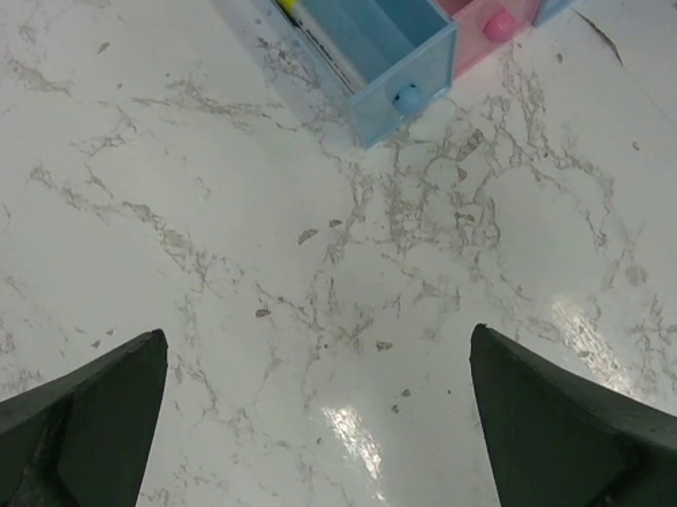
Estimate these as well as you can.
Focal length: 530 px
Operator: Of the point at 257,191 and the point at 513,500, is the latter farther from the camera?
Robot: no
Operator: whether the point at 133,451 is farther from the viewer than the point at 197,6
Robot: no
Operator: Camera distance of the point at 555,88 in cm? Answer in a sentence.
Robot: The camera is separated from the point at 555,88 by 37 cm.
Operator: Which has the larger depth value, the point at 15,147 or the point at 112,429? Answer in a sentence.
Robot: Of the pair the point at 15,147 and the point at 112,429, the one farther out is the point at 15,147.
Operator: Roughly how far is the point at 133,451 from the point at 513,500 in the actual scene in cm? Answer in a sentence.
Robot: In the real scene, the point at 133,451 and the point at 513,500 are separated by 9 cm, point to point.
